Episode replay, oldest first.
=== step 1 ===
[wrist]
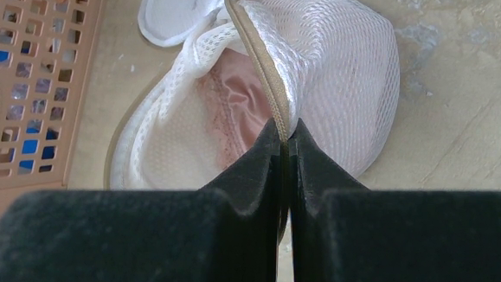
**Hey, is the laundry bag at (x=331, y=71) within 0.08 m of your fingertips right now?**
yes

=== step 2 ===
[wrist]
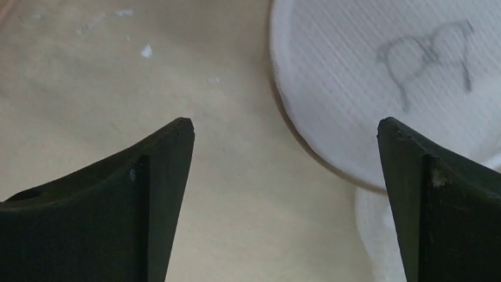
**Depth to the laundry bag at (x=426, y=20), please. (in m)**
~0.202 m

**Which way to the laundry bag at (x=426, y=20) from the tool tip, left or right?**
right

